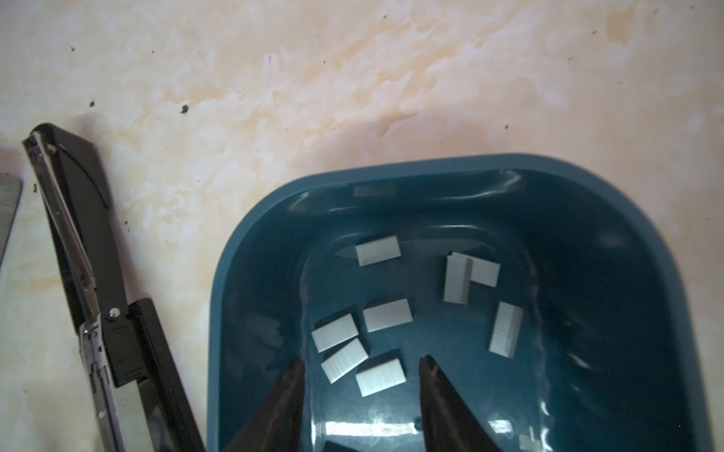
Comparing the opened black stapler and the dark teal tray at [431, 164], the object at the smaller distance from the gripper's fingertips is the dark teal tray.
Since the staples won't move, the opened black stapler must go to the right in the image to meet it.
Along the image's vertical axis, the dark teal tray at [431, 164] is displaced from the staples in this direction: up.
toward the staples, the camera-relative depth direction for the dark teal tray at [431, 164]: farther
